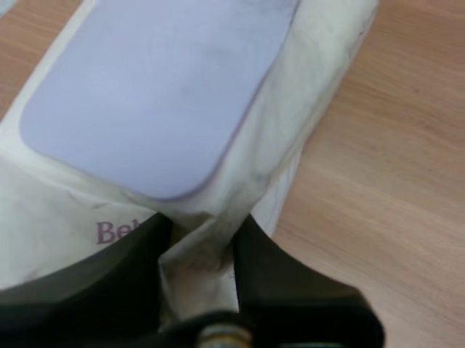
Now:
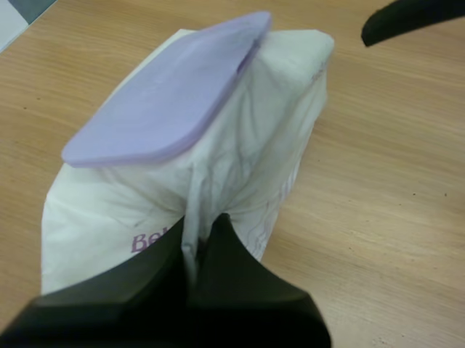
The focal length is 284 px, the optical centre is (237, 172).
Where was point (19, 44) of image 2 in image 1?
out of view
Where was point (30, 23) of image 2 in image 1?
out of view
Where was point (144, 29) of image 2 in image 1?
out of view
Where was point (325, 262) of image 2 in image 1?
[427, 316]
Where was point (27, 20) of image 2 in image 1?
out of view
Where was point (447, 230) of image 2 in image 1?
out of view
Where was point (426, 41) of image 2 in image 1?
out of view
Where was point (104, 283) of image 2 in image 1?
on the gripper
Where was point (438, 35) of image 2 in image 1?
out of view
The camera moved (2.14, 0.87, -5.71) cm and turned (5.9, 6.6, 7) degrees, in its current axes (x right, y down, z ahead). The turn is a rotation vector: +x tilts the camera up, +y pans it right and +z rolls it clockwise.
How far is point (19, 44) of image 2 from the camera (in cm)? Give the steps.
Same point in image 1: out of view, so can't triangulate
Depth by eye ≈ 26.4 cm
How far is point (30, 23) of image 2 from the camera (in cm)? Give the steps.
Same point in image 1: out of view, so can't triangulate
Depth by eye ≈ 27.9 cm
